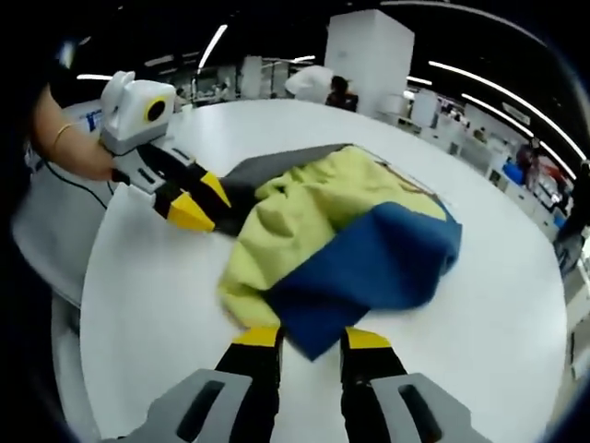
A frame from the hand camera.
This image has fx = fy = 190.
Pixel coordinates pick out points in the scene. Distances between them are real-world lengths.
Pixel <179, 347> and pixel <435, 339> sit about 8 in from each other.
The depth of pixel <242, 149> is 14 in.
Relative to the camera, pixel <202, 96> sits at a depth of 143 in.
Comparing how far pixel <340, 101> and pixel <221, 314> are from the camera, the nearer is pixel <221, 314>.
Pixel <435, 339> lies at roughly 5 in from the camera.
The depth of pixel <278, 90> is 171 in.
From the lens, pixel <179, 347> is about 4 in away.
A straight line from pixel <278, 90> to pixel <202, 96> would be 84 in long.
